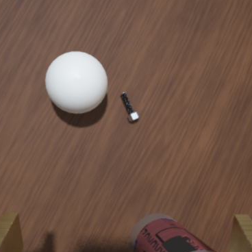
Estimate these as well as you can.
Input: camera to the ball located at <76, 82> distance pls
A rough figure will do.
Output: 18cm
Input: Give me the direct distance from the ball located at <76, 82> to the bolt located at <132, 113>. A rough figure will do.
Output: 6cm
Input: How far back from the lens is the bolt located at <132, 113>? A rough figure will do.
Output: 22cm
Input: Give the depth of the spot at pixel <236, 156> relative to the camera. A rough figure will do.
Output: 25cm
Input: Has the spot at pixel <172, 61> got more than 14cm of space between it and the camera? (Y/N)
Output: Y
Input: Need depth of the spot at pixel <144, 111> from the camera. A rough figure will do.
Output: 23cm
